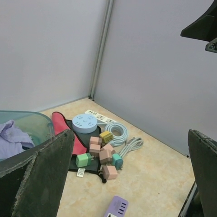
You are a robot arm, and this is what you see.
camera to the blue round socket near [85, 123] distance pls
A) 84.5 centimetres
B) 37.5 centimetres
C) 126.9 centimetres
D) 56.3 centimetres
A
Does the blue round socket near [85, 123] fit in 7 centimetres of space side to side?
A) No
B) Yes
A
